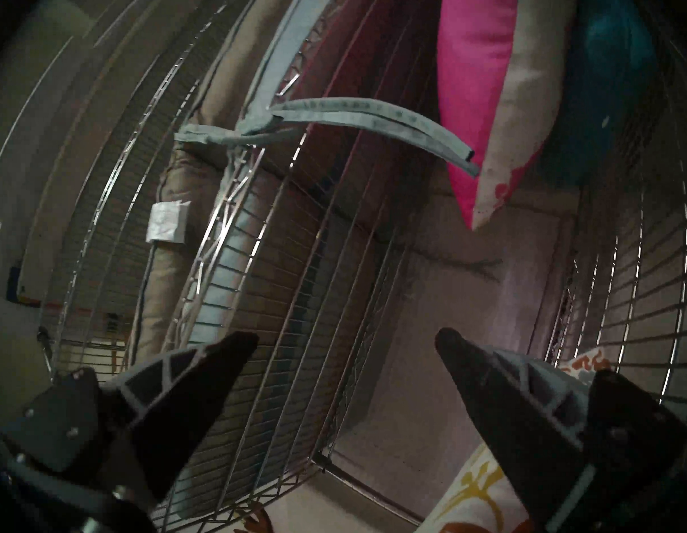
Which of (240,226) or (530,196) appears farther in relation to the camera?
(530,196)

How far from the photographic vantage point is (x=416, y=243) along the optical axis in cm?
76.9

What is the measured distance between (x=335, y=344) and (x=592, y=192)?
1.834 ft

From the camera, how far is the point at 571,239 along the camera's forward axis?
1.997 ft

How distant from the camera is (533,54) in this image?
0.217 meters

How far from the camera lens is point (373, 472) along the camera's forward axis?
69.2cm

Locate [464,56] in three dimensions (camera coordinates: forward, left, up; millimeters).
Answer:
(267, -132, 229)

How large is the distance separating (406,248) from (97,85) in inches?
34.32

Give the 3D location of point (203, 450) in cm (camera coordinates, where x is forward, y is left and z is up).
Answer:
(30.1, 16.9, -22.2)

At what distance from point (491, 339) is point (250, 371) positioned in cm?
56.5

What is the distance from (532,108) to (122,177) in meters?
0.671

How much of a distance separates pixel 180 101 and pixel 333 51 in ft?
1.249

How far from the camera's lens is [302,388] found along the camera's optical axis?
0.457 meters

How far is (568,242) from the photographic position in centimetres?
60.9

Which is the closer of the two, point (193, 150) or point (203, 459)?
point (203, 459)

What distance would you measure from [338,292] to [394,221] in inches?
8.89

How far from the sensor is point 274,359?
0.373 meters

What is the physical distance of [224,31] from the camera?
0.524 meters

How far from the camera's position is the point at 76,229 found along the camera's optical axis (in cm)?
56.6

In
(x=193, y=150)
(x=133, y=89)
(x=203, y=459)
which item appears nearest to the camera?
(x=203, y=459)

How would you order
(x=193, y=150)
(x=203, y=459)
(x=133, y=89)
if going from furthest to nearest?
(x=133, y=89), (x=193, y=150), (x=203, y=459)

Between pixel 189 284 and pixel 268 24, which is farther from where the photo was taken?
pixel 268 24

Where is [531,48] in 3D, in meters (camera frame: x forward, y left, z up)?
(0.214, -0.179, 0.208)
